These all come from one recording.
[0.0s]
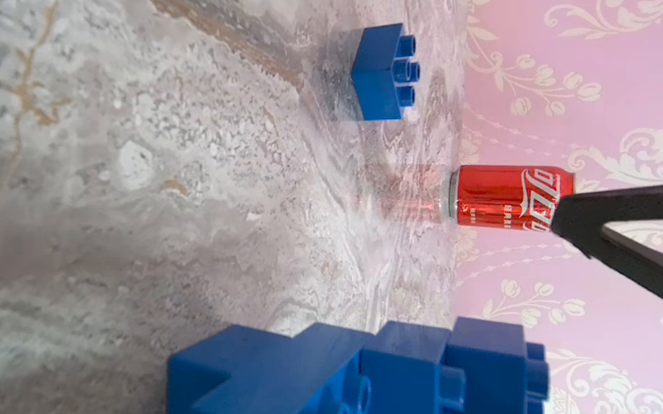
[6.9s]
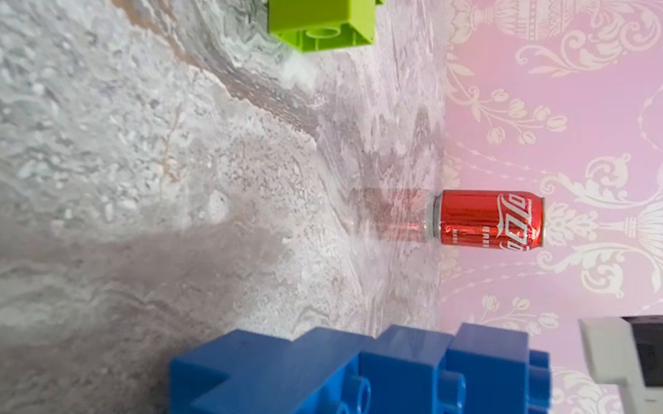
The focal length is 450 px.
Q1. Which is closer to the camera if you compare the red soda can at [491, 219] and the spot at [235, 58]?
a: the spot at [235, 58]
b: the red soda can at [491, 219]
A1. a

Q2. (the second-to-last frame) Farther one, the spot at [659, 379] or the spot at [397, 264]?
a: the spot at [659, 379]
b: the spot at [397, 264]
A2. a

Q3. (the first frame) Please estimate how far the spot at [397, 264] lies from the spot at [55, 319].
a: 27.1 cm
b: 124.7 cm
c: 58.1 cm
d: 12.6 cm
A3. a

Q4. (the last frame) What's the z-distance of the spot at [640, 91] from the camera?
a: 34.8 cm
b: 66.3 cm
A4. b

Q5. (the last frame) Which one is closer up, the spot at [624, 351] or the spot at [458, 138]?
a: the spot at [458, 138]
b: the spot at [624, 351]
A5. b

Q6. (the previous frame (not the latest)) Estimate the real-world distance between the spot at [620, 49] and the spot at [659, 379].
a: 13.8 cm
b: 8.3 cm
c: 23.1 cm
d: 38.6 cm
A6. d

